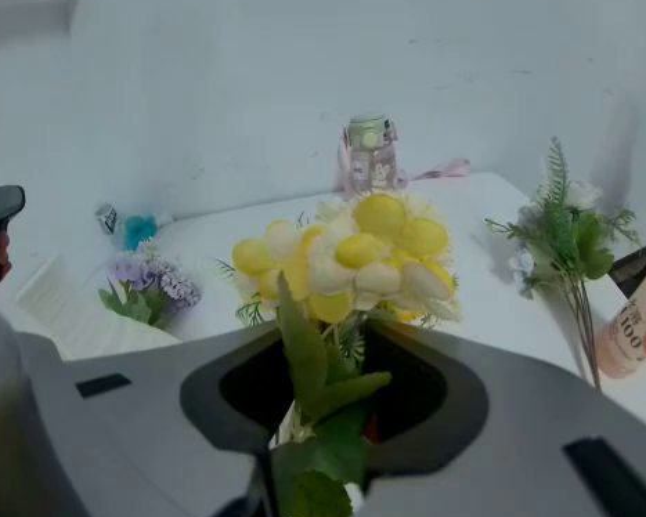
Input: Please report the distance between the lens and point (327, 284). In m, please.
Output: 0.095 metres
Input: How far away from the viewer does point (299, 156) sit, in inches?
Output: 18.2 inches
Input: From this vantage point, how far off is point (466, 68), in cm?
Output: 26.2 centimetres
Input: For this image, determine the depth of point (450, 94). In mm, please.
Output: 310 millimetres
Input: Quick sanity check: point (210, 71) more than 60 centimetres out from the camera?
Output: no
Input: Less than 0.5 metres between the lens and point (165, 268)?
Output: yes
